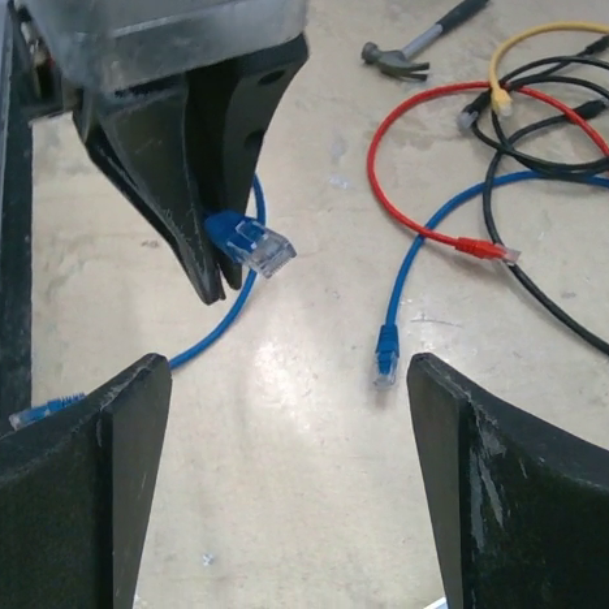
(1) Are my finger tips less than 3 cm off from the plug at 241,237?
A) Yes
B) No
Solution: B
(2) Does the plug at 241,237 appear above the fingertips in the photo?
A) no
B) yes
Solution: B
